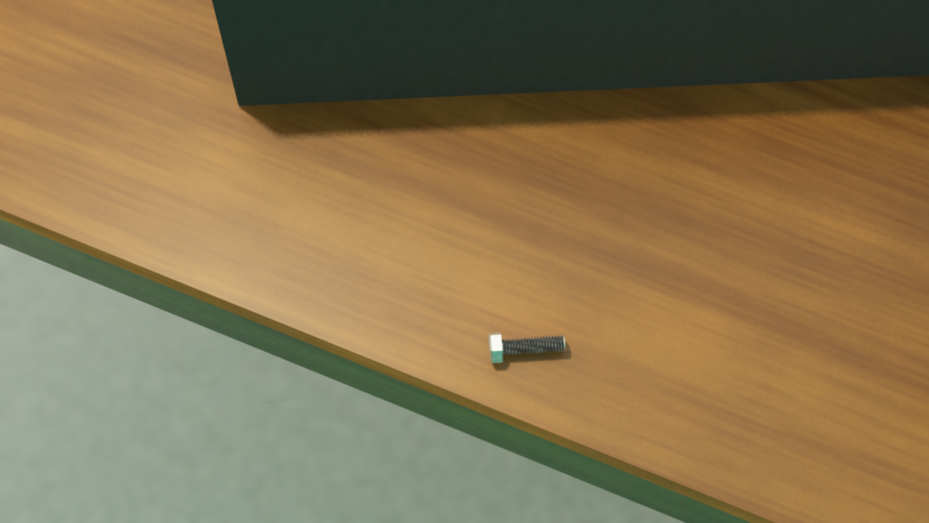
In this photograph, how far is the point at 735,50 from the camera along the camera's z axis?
20.94 inches

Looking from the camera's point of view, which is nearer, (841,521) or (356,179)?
(841,521)

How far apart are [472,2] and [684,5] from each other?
58mm

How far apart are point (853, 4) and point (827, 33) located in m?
0.017

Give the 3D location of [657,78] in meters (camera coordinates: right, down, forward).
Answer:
(0.057, -0.054, 0.546)

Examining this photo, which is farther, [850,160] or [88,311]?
[88,311]

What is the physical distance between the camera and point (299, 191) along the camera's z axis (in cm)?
54.0

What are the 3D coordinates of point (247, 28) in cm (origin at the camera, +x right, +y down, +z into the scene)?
(-5.9, -6.3, 50.6)

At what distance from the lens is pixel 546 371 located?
0.520 metres

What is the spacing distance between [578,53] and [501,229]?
0.055m

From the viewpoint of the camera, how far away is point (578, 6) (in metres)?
0.503

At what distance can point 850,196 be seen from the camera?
1.770 feet

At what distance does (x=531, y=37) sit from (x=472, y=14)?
2.2 centimetres

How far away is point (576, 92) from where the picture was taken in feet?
1.810

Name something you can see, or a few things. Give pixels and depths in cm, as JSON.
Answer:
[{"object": "bolt", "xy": [522, 345], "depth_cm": 51.7}]

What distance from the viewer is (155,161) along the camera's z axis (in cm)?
54.3

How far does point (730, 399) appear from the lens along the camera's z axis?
1.696 ft

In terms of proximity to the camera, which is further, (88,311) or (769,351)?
(88,311)
